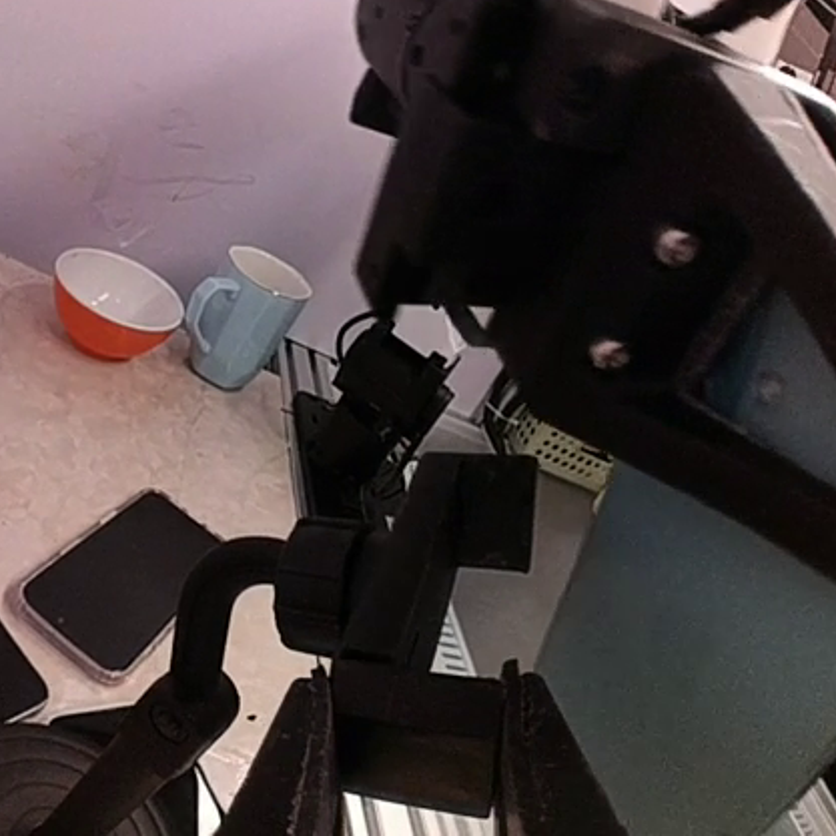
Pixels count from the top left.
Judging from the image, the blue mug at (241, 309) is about 12.9 centimeters long.
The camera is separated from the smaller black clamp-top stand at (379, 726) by 8.0 centimeters.
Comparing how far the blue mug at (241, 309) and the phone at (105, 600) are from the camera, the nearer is the phone.
